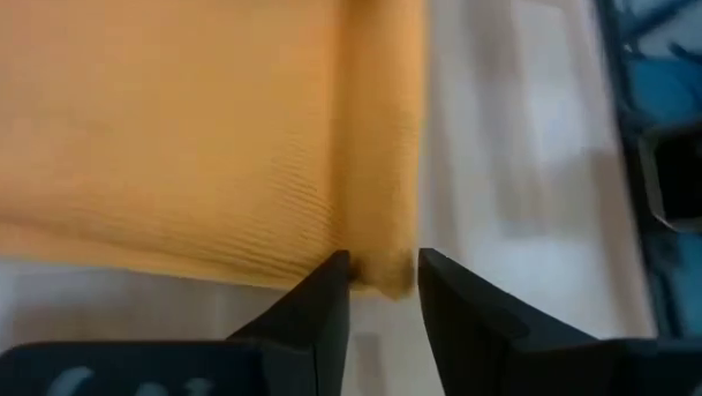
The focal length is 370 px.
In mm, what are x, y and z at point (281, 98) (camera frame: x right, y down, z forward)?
(-23, -33, 124)

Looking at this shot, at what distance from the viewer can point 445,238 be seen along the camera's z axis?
0.451 feet

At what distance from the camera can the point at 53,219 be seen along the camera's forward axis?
0.10 metres

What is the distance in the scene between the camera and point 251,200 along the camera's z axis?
11.4 cm

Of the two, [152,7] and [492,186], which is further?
[492,186]

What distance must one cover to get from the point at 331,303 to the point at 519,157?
4.77 inches

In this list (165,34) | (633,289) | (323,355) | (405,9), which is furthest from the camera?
(633,289)

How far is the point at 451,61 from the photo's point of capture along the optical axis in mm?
155

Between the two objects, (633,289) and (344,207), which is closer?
(344,207)

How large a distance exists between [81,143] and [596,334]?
0.651 ft

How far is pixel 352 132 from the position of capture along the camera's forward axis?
5.05 inches

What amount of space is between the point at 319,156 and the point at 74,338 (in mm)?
84

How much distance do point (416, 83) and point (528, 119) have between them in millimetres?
64

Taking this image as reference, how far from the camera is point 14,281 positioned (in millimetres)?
91

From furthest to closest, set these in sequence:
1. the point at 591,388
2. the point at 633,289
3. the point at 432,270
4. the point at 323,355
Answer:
the point at 633,289 > the point at 432,270 > the point at 323,355 > the point at 591,388

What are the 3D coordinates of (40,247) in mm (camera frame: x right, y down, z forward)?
(-80, 13, 94)

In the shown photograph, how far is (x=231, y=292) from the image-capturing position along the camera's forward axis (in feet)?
0.35

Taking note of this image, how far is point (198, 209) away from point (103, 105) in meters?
0.04

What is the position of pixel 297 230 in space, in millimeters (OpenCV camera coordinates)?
(-17, 10, 117)

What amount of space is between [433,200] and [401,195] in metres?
0.02

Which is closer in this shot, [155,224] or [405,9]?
[155,224]

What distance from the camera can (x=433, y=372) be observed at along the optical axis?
0.413ft

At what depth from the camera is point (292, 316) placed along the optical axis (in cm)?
6.6
